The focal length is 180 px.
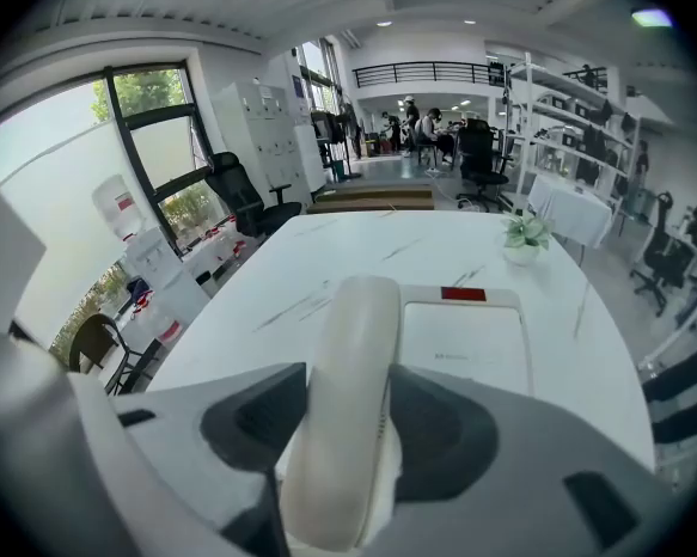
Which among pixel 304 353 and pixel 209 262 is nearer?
pixel 304 353

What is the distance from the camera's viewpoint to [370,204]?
2.316 metres

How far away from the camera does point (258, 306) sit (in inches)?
10.59

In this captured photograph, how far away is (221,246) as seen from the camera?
1.669m

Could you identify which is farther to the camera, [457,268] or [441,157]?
[441,157]

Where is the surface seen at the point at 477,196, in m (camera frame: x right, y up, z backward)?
(1.801, 1.148, -2.088)

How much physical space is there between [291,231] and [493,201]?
9.301ft

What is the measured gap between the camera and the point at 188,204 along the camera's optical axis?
1.658m

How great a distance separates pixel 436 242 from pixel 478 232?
10.5 centimetres

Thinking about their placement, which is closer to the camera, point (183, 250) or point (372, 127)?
point (183, 250)

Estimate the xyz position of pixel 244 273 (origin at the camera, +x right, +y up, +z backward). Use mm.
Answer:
(-220, 12, -352)

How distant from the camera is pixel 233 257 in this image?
181.4 centimetres

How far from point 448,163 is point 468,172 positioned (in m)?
1.568

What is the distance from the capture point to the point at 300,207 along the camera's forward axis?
5.538 feet

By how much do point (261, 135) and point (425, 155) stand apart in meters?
3.317

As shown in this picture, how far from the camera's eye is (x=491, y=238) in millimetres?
298

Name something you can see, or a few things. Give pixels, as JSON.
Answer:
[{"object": "small potted plant", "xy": [525, 234]}]

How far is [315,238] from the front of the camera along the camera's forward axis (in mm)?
404
